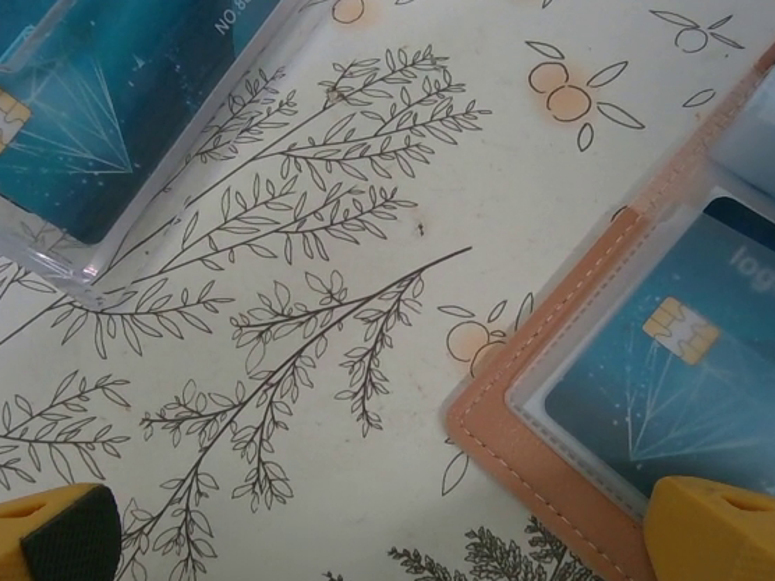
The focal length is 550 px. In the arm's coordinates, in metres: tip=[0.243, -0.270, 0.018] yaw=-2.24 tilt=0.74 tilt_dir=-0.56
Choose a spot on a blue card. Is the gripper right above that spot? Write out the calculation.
Blue card: at (699, 381)
Going straight down, the gripper lands at: (387, 503)
Gap right in the image ≈ 0.057 m
Gap up in the image ≈ 0.021 m
Image right, in the arm's axes = (cos(yaw), sin(yaw)) = (cos(-2.24), sin(-2.24)) = (-0.620, -0.784)
Image up, in the arm's axes = (-sin(yaw), cos(yaw)) = (0.784, -0.620)
Move = gap right * image right + gap up * image up = 0.057 * (-0.620, -0.784) + 0.021 * (0.784, -0.620) = (-0.019, -0.058) m
Goal = tip + move = (0.243, -0.270) + (-0.019, -0.058) = (0.224, -0.328) m
Length of the move = sqrt((-0.019)^2 + (-0.058)^2) = 0.061 m
Lined up (within 0.02 m)? 0.061 >= 0.02, so no
